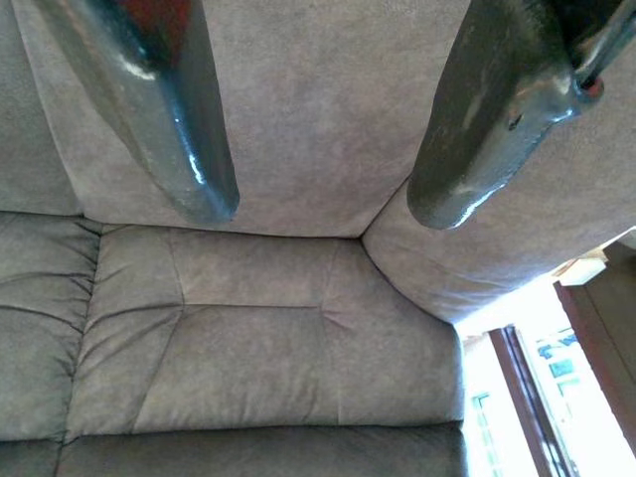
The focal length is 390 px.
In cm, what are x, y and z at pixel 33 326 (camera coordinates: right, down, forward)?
(-42.7, 13.0, 57.0)

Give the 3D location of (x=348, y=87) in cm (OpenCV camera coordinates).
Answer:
(2.9, -16.3, 41.9)

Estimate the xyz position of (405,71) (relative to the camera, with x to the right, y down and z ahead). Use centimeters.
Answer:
(9.1, -17.9, 41.2)

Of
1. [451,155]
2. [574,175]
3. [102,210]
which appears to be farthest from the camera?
[102,210]

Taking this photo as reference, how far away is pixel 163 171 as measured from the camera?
68 mm

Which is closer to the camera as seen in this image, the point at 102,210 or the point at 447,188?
the point at 447,188

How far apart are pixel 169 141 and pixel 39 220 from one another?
2.225 ft

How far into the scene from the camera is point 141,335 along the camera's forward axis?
60.4 cm

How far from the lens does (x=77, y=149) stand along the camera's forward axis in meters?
0.484

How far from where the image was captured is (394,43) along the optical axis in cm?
38.5

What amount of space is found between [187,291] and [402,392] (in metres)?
0.403

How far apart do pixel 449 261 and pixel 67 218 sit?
24.11 inches

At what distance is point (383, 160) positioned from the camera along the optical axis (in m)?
0.528

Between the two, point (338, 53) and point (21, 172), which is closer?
point (338, 53)

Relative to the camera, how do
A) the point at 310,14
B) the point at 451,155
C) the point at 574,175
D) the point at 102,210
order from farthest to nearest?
the point at 102,210, the point at 574,175, the point at 310,14, the point at 451,155

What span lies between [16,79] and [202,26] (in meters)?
0.467

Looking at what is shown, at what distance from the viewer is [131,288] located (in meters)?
0.616

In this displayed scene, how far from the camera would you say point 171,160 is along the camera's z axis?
65mm

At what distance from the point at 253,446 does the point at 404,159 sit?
48.8 centimetres

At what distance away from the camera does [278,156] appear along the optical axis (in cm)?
49.7

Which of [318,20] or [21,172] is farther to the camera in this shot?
[21,172]

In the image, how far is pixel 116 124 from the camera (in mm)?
60

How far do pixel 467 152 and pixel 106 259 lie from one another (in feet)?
2.201
